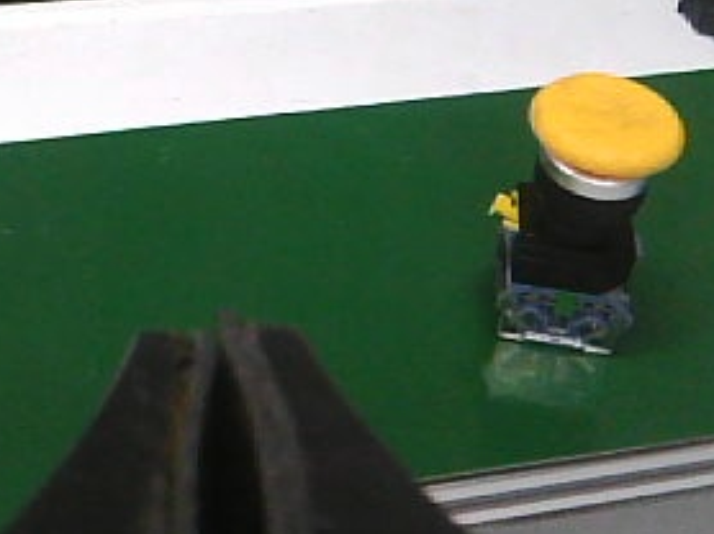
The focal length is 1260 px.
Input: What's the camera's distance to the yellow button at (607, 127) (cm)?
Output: About 33.0 cm.
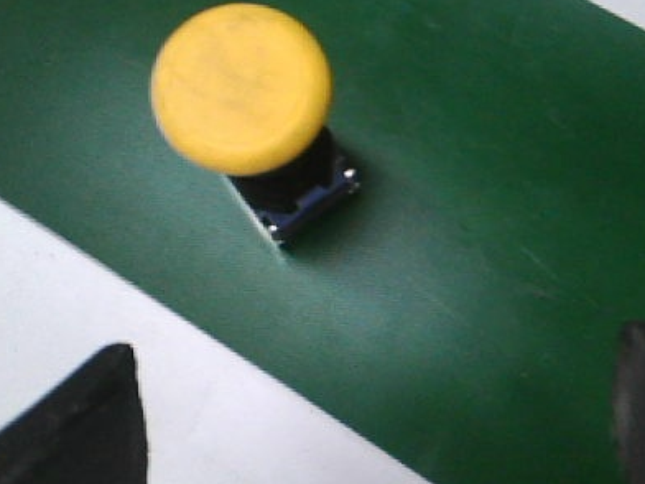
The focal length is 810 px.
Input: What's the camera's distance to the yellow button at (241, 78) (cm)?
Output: About 15.2 cm.
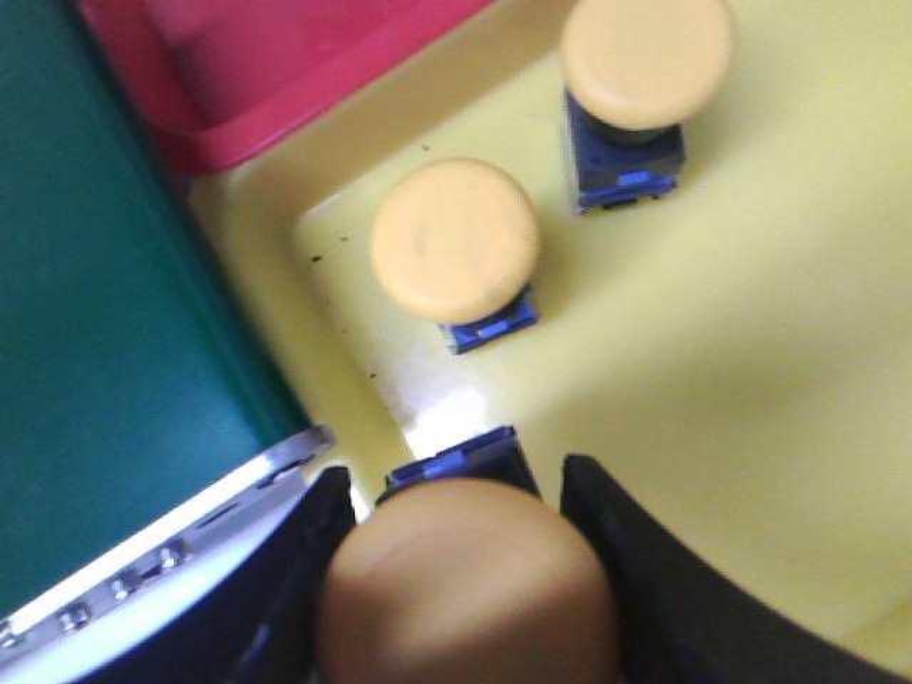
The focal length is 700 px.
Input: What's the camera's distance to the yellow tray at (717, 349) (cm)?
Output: About 21.8 cm.
